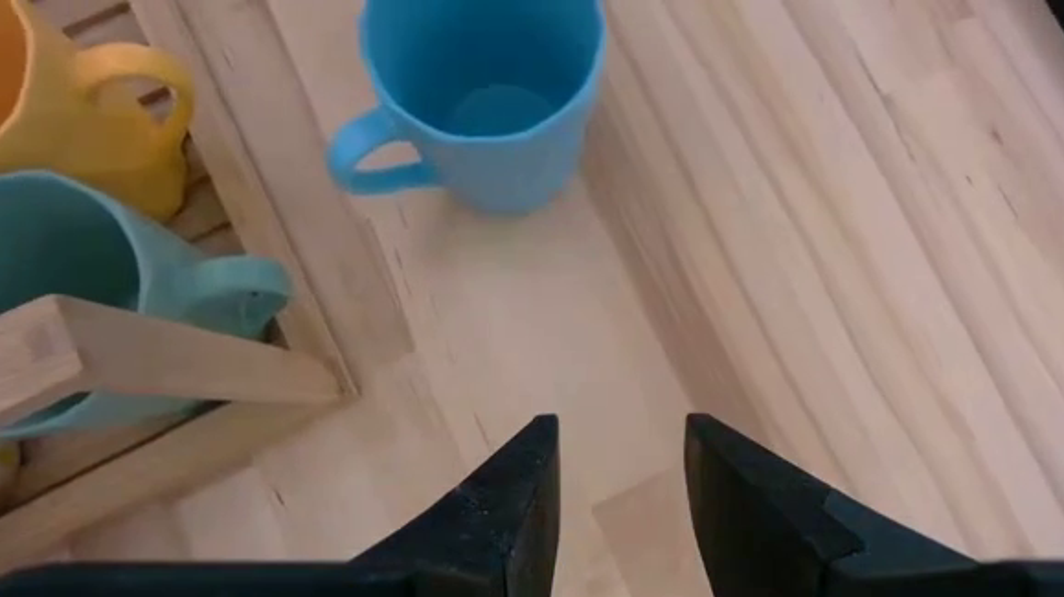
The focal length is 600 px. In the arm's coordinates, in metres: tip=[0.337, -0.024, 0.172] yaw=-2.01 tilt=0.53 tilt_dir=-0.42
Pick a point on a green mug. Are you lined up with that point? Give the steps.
Green mug: pixel (76, 247)
Going straight down, the gripper lands at: (601, 439)
Gap right in the image ≈ -0.201 m
Gap up in the image ≈ 0.071 m
Image right, in the arm's axes = (cos(yaw), sin(yaw)) = (cos(-2.01), sin(-2.01)) = (-0.425, -0.905)
Image up, in the arm's axes = (-sin(yaw), cos(yaw)) = (0.905, -0.425)
Move = gap right × image right + gap up × image up = -0.201 × (-0.425, -0.905) + 0.071 × (0.905, -0.425) = (0.150, 0.152) m
Goal = tip + move = (0.337, -0.024) + (0.150, 0.152) = (0.487, 0.128) m
Distance to move = √(0.150² + 0.152²) = 0.214 m
Lined up (within 0.02 m)? 0.214 ≥ 0.02, so no
